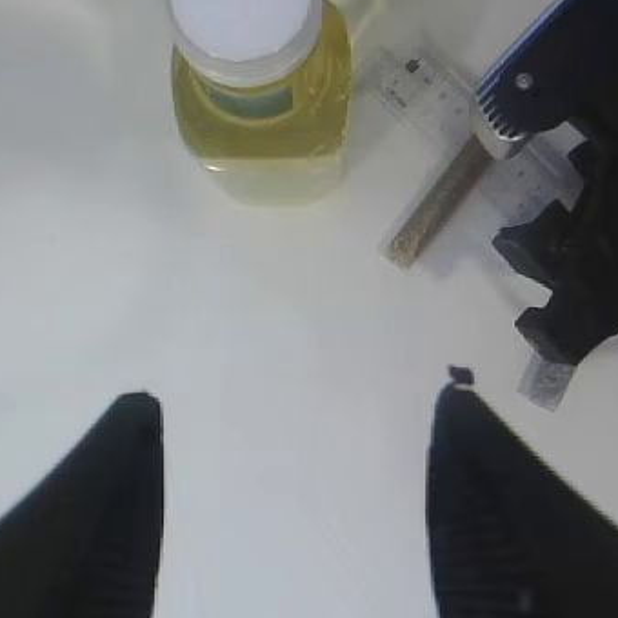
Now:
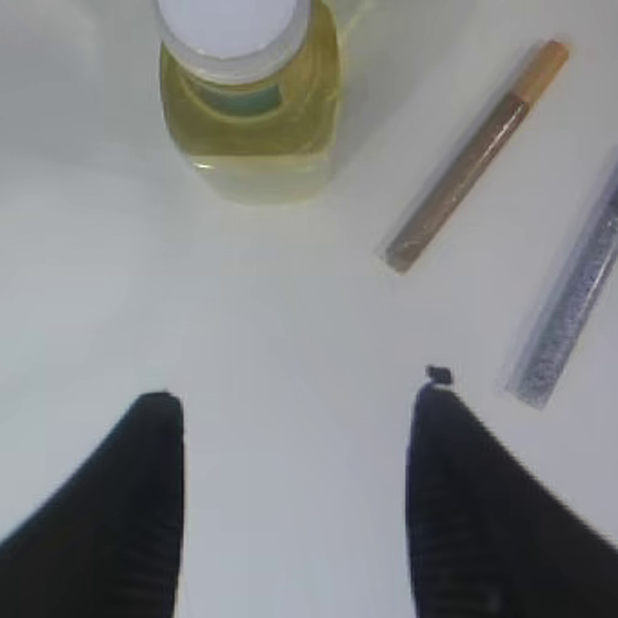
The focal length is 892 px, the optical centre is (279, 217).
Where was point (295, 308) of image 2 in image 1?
[305, 309]
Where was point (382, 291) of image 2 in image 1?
[393, 293]
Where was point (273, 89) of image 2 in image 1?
[285, 92]
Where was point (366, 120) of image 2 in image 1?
[376, 122]
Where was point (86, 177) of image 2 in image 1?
[97, 178]
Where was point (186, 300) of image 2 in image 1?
[197, 302]
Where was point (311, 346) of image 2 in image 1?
[322, 347]
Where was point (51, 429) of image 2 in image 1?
[63, 430]
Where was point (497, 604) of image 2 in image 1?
on the gripper
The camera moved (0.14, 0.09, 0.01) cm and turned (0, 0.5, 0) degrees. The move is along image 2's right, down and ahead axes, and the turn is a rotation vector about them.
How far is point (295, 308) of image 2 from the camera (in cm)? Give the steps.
In image 1: (305, 309)
Lens distortion: small
Corrected for the turn = (305, 309) rotated by (0, -0.5, 0) degrees = (297, 309)
Disparity in x = 297 − 295 = 2 px, too small to triangulate
Estimated depth ≈ 41.8 cm
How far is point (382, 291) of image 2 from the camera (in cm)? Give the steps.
In image 1: (393, 293)
Lens distortion: small
Corrected for the turn = (393, 293) rotated by (0, -0.5, 0) degrees = (385, 293)
Disparity in x = 385 − 382 = 3 px, too small to triangulate
Estimated depth ≈ 41.7 cm
